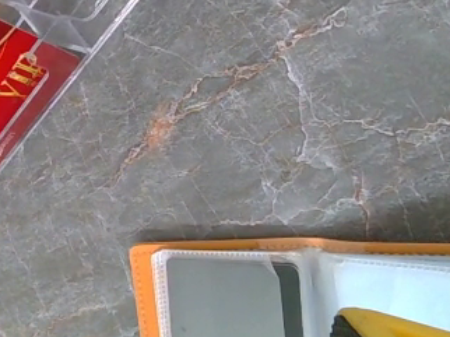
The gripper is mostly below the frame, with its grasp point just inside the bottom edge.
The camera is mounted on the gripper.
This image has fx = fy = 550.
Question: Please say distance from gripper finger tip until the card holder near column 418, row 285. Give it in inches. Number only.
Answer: 4.5

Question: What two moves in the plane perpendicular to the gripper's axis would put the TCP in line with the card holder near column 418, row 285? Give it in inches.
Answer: right 3.3 / down 1.8

